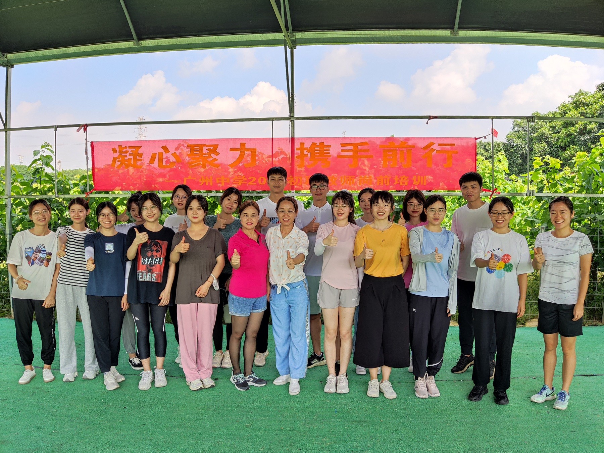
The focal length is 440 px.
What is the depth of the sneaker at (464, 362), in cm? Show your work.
Edges: (470, 354), (457, 373)
Physical size across the view ≈ 21.6 cm
Size in pixels = √((470 - 457)² + (373 - 354)²) = 23 px
Depth = focal length · physical size / size in pixels = 440 · 21.6 / 23 = 413.2 cm
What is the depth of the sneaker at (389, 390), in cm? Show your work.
Edges: (382, 381), (391, 399)
Physical size across the view ≈ 16.6 cm
Size in pixels = √((391 - 382)² + (399 - 381)²) = 20 px
Depth = focal length · physical size / size in pixels = 440 · 16.6 / 20 = 365.2 cm
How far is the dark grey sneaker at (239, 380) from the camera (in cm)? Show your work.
Edges: (234, 374), (244, 390)
Physical size across the view ≈ 16.2 cm
Size in pixels = √((244 - 234)² + (390 - 374)²) = 19 px
Depth = focal length · physical size / size in pixels = 440 · 16.2 / 19 = 375.2 cm
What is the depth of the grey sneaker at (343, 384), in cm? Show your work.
Edges: (343, 373), (343, 393)
Physical size across the view ≈ 16.8 cm
Size in pixels = 393 - 373 = 20 px
Depth = focal length · physical size / size in pixels = 440 · 16.8 / 20 = 369.6 cm
